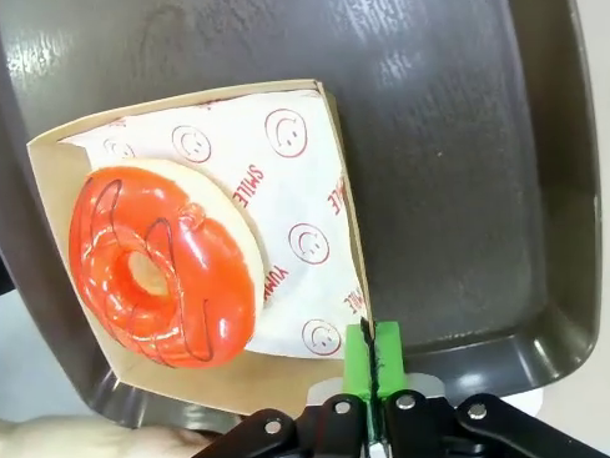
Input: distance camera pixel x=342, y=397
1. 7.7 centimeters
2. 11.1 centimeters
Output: 2. 11.1 centimeters
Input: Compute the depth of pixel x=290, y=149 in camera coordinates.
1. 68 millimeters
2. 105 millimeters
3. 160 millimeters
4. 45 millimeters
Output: 3. 160 millimeters
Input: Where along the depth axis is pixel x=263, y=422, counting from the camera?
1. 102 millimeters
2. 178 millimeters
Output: 1. 102 millimeters
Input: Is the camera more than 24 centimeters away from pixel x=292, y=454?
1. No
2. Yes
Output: 1. No
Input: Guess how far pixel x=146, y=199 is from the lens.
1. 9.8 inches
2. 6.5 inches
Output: 2. 6.5 inches
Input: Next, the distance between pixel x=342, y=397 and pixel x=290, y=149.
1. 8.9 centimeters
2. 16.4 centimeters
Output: 1. 8.9 centimeters
